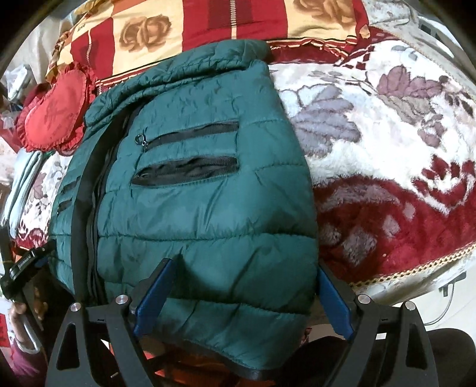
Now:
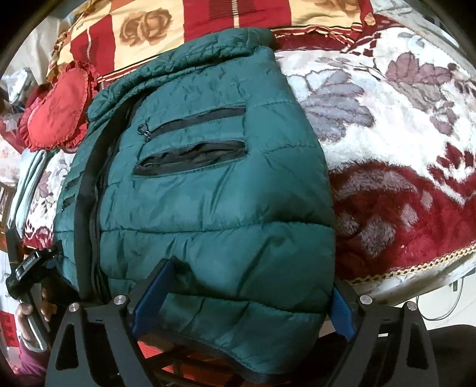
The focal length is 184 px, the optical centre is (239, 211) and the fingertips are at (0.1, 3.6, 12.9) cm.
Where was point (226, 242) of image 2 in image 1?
[219, 250]
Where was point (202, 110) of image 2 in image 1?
[198, 124]
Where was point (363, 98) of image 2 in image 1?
[352, 114]
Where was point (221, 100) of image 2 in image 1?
[216, 115]
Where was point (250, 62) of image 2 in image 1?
[245, 77]
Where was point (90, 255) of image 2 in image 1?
[87, 259]
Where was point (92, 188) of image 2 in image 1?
[89, 194]
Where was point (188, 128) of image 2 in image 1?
[184, 141]
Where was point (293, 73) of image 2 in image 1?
[285, 88]
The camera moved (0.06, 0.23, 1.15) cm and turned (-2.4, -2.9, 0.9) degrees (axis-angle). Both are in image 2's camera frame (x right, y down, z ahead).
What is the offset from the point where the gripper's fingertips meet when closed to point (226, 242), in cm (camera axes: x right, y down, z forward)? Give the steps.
In image 1: (219, 250)
Lens distortion: small
With the camera's turn undone = (219, 250) rotated by (2.4, 2.9, -0.9) degrees = (229, 242)
Disparity in x = 229 - 226 = 3 px, too small to triangulate
Depth by eye ≈ 9.8 cm
Right of the camera = (x - centre x) × depth / focal length = (226 - 239) × 9.8 / 184 = -0.7 cm
Down from the camera = (y - centre y) × depth / focal length = (242 - 211) × 9.8 / 184 = 1.7 cm
Offset = (right, down, depth) - fingertips = (-0.7, 1.7, 9.8) - (0.1, 3.6, 12.9) = (-0.8, -1.9, -3.1) cm
If I closed now, would that point be between the fingertips? no
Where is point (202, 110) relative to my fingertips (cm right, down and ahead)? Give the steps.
In image 1: (198, 124)
Lens distortion: too large to triangulate
Depth by eye ≈ 14.9 cm
Right of the camera ≈ -3.4 cm
Down from the camera ≈ -9.3 cm
Offset = (right, down, depth) - fingertips = (-3.4, -9.3, 14.9) - (0.1, 3.6, 12.9) = (-3.5, -12.9, 2.0) cm
If I closed now, would that point be between the fingertips? no
